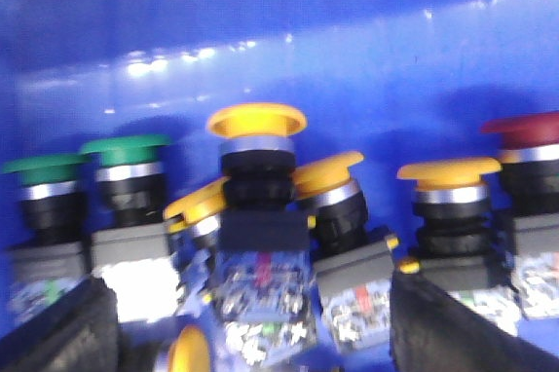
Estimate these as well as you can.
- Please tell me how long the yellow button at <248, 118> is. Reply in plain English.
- Probably 37 millimeters.
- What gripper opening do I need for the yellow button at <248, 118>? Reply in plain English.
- I'd put it at 11 millimeters.
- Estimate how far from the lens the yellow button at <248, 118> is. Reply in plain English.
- Roughly 173 millimeters.
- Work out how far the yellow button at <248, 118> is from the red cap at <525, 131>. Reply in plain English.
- That's roughly 103 millimeters.
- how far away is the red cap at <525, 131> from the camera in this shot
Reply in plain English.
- 179 millimeters from the camera.
